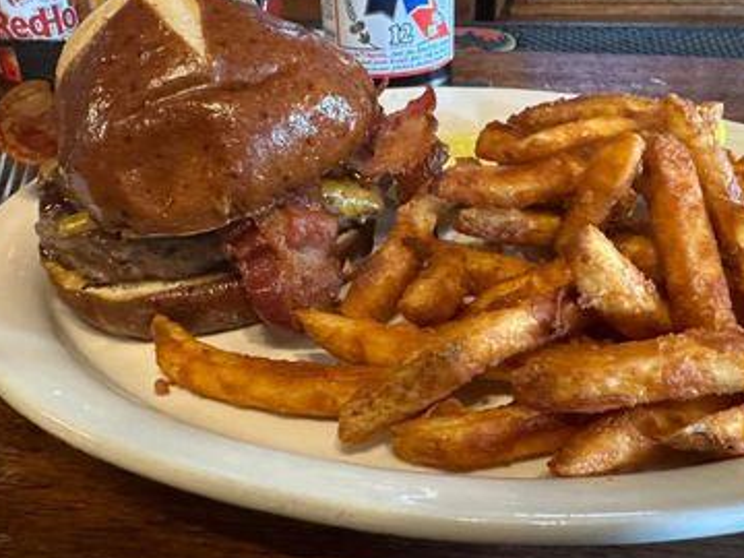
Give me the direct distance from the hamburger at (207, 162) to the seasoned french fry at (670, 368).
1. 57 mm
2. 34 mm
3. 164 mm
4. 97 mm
3.

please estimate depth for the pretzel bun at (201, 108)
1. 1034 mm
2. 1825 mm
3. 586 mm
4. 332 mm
4.

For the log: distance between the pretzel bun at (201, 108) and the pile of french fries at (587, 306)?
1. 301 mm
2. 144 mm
2.

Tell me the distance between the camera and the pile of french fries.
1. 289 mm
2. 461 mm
1.

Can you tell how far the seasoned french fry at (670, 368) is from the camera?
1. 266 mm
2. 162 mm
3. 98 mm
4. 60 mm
1.

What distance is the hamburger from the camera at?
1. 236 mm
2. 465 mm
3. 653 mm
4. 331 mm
4.

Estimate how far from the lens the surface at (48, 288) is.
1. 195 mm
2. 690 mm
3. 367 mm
3.

